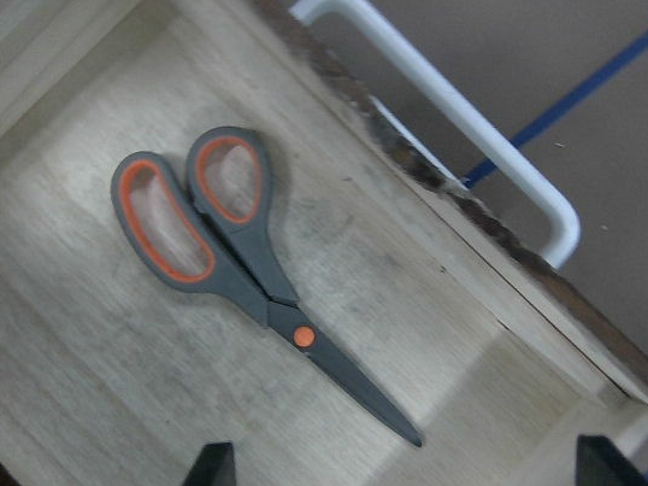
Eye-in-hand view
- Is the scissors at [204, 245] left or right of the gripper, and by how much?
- 8.8cm left.
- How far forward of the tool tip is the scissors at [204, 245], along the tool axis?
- 11.2cm.
